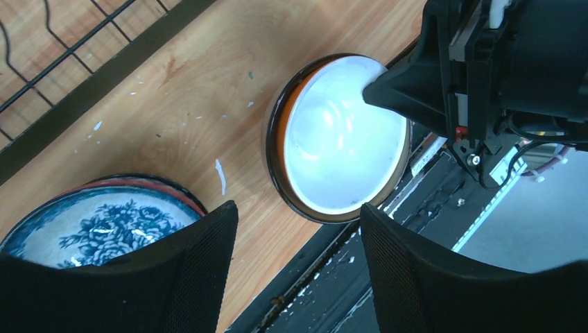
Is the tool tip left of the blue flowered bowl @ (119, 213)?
no

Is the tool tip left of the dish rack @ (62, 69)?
no

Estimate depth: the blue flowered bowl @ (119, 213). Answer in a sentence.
The estimated depth of the blue flowered bowl @ (119, 213) from the camera is 0.202 m.

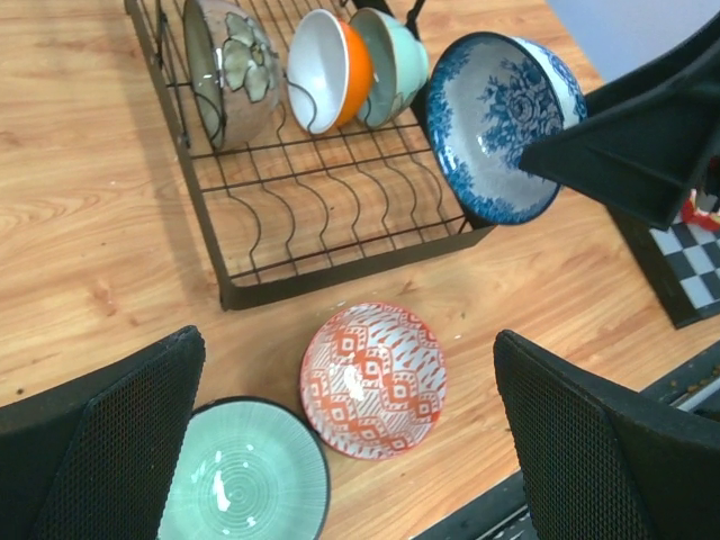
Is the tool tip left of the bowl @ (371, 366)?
yes

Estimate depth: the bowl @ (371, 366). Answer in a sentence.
The estimated depth of the bowl @ (371, 366) from the camera is 0.412 m.

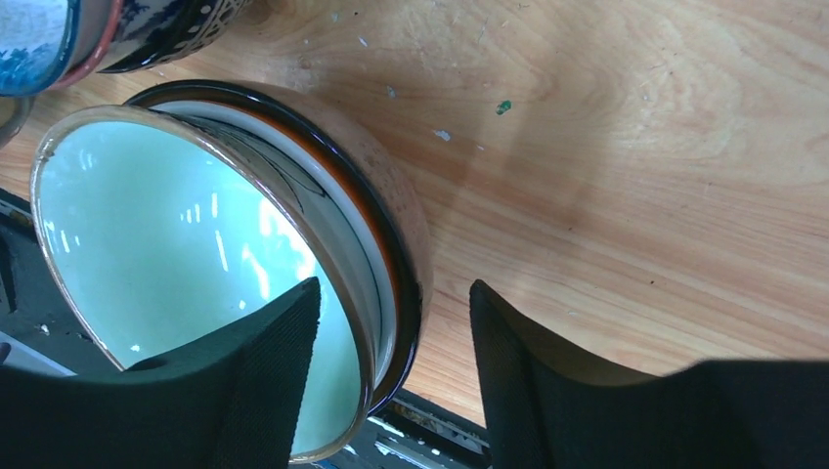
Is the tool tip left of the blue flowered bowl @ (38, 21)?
no

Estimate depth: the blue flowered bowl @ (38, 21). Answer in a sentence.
The estimated depth of the blue flowered bowl @ (38, 21) from the camera is 0.125 m.

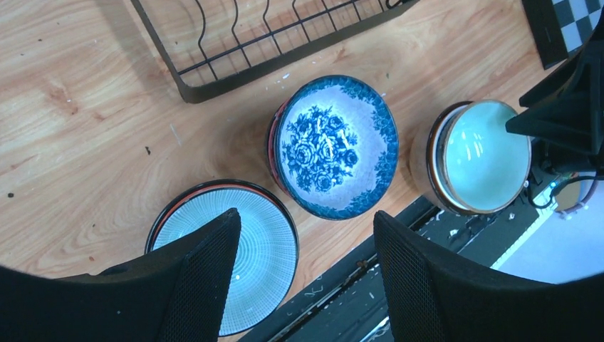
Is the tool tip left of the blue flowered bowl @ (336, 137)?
yes

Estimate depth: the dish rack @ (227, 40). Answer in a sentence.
The estimated depth of the dish rack @ (227, 40) from the camera is 0.318 m.

